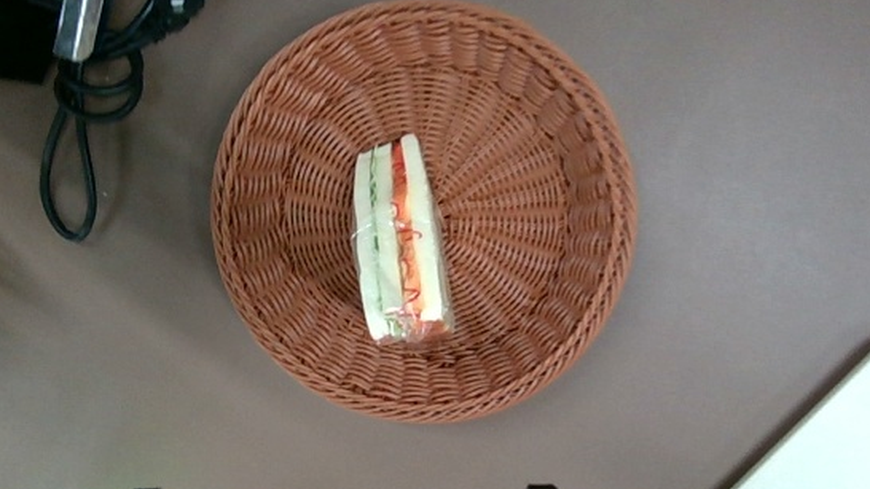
Not the length, the width: how wide is the basket?
a: 29.1 cm
b: 15.7 cm
Answer: a
distance from camera to the basket?
a: 44.6 cm
b: 91.6 cm
c: 188.4 cm
d: 21.7 cm
Answer: a
